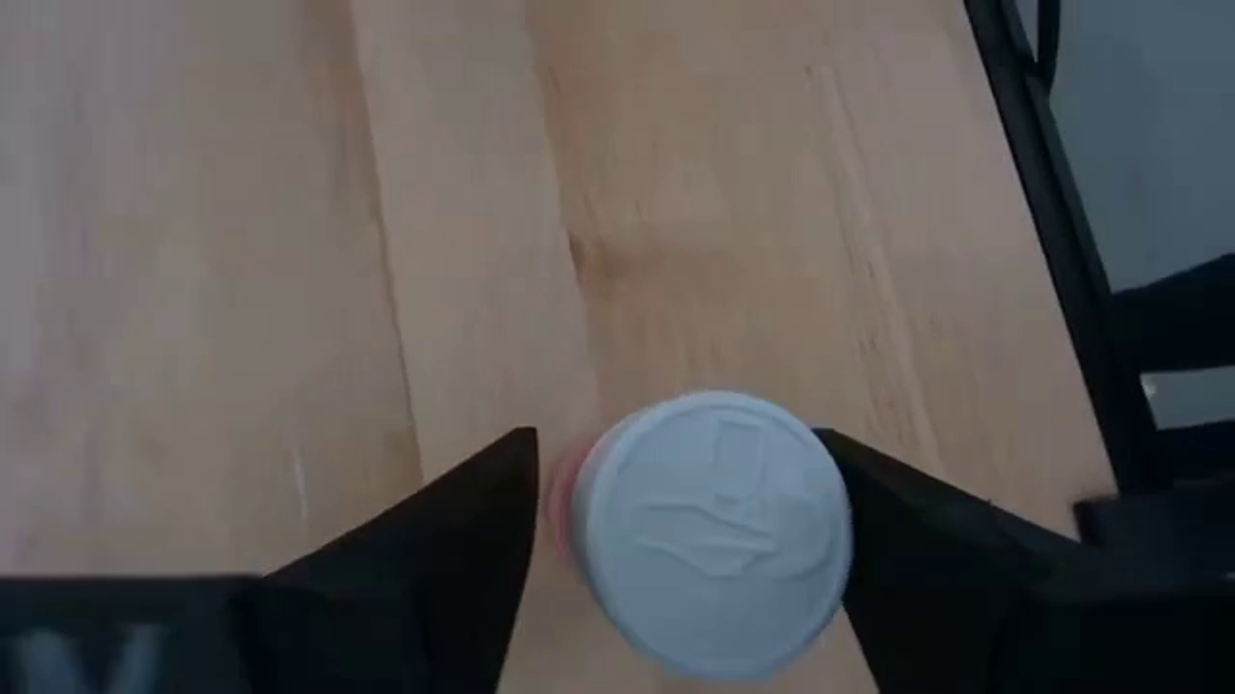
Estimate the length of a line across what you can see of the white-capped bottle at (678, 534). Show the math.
Actual size ~ 3.9 cm
Endpoints: (572, 534), (851, 534)
Size in the image = 851 - 572 = 279 px
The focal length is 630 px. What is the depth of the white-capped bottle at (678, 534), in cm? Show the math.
Depth = focal length * actual size / size in the image = 630 * 3.9 / 279 = 8.8 cm
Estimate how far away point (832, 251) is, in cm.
19.1
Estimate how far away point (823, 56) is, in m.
0.20
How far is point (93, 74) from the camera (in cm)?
15.7
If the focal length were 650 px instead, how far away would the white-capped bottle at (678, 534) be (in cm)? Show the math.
Depth = focal length * actual size / size in the image = 650 * 3.9 / 279 = 9.1 cm
